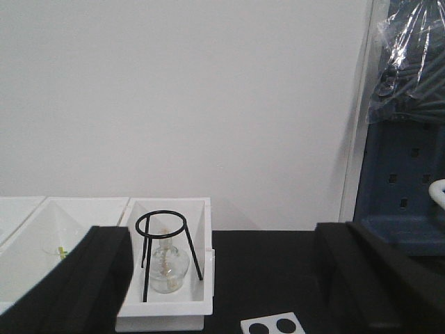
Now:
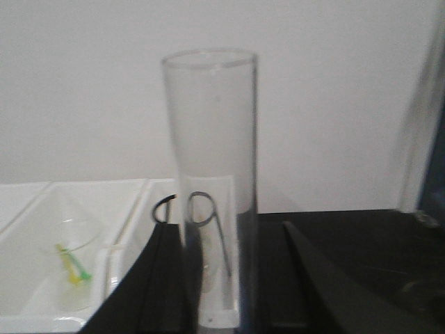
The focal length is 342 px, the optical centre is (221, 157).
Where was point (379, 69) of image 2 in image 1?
[320, 119]
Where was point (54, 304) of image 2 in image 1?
hidden
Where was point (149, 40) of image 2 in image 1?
[139, 85]
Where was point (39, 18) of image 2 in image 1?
[50, 63]
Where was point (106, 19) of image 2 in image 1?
[105, 68]
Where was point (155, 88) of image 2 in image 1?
[141, 123]
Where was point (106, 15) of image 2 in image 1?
[105, 65]
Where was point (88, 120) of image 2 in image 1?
[83, 146]
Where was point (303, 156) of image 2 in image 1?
[260, 184]
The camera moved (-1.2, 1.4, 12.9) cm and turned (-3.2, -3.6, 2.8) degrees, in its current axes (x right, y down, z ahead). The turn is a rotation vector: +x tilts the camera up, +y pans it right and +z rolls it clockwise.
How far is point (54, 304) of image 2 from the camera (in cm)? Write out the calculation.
Same point in image 1: hidden, so can't triangulate
Estimated depth ~ 46.4 cm
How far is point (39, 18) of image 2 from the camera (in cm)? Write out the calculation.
Same point in image 1: (50, 63)
Lens distortion: small
With the camera's turn undone = (50, 63) rotated by (3.2, 3.6, -2.8) degrees = (69, 53)
Shift in y = 53 - 18 = 35 px
Pixels from centre = 53 - 157 = -104 px
Depth = (focal length * move down - pixels from centre * move ahead) / shift = (342 * 1.4 - (-104) * 12.9) / 35 = (478.8 - (-1341.6)) / 35 = 1820.4 / 35 = 52.0 cm
